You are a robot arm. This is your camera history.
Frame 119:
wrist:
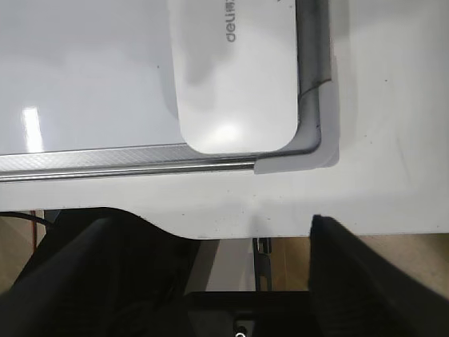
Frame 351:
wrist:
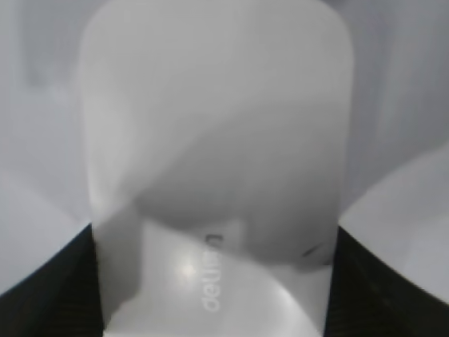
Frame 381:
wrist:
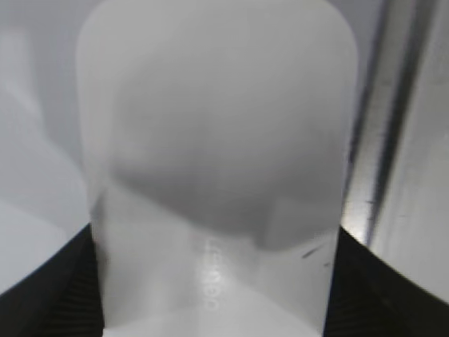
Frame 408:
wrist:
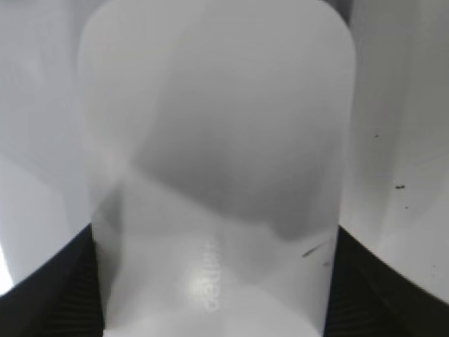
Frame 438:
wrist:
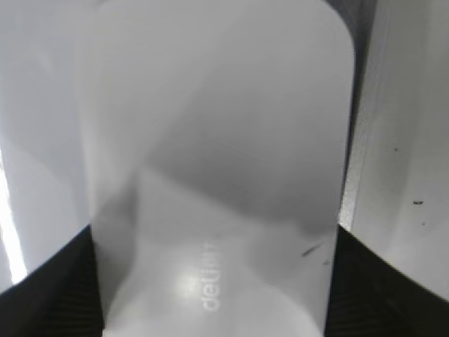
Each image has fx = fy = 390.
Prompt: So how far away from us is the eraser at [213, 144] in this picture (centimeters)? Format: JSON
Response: {"result_cm": 8.8}

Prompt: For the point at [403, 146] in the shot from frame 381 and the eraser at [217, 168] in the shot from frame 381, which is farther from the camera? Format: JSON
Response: {"result": "point at [403, 146] in the shot from frame 381"}

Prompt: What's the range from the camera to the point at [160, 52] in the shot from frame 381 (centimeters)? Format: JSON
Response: {"result_cm": 8.6}

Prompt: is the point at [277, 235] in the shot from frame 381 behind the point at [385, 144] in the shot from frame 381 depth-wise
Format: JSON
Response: {"result": false}

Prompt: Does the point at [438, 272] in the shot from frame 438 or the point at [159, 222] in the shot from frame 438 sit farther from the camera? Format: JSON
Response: {"result": "point at [438, 272] in the shot from frame 438"}

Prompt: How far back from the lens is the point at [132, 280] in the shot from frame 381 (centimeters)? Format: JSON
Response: {"result_cm": 10.5}

